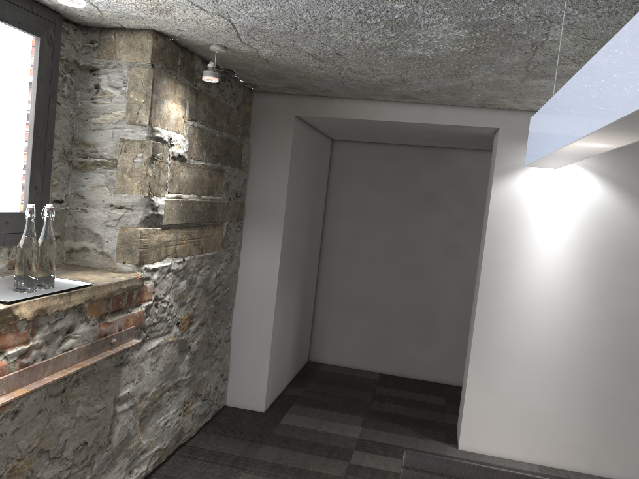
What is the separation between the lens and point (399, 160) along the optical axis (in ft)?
16.5

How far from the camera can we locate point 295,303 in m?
4.49

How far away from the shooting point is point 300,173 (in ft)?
13.6

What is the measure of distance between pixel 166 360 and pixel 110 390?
1.61ft

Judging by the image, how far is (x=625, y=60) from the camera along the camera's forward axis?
25.5 inches

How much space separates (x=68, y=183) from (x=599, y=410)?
3227 mm

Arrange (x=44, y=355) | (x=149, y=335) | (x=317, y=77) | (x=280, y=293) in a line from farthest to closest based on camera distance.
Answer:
(x=280, y=293), (x=317, y=77), (x=149, y=335), (x=44, y=355)

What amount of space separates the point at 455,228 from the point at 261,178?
1.92m

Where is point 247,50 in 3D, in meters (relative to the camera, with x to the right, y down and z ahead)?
(-0.34, -0.89, 2.72)

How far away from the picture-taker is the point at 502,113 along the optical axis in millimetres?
3535

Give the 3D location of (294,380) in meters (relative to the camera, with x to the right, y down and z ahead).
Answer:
(-0.20, 1.14, 4.70)

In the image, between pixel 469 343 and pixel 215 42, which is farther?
pixel 469 343

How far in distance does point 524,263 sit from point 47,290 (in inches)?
106

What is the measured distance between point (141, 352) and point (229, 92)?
1558 mm

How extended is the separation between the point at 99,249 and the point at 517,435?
271cm

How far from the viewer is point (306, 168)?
428 cm

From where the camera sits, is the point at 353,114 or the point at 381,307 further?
the point at 381,307

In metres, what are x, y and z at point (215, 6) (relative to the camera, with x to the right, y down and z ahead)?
(-0.38, -0.85, 2.10)

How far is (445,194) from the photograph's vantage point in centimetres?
496

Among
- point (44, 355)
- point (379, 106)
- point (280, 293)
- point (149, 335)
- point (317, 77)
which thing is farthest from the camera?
point (280, 293)

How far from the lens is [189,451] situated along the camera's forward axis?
3.26m

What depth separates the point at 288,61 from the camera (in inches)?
112

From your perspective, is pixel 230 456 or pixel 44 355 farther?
pixel 230 456
